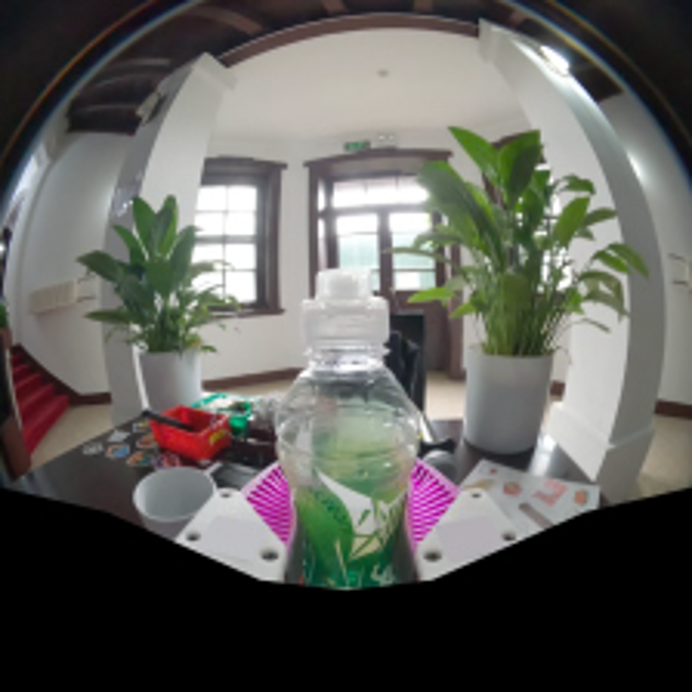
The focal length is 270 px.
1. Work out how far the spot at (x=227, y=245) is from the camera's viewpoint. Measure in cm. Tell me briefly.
The spot at (x=227, y=245) has a depth from the camera of 304 cm.
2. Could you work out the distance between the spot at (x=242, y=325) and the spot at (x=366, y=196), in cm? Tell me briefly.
A string stretched from the spot at (x=242, y=325) to the spot at (x=366, y=196) would measure 241 cm.
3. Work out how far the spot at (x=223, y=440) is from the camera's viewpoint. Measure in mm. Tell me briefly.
The camera sees the spot at (x=223, y=440) at a depth of 403 mm.
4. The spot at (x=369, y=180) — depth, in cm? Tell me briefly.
Measured from the camera, the spot at (x=369, y=180) is 329 cm away.
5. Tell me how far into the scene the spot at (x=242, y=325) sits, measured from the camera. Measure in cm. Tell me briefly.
Looking through the camera, the spot at (x=242, y=325) is about 314 cm away.
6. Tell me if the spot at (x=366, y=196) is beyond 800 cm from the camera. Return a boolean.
False
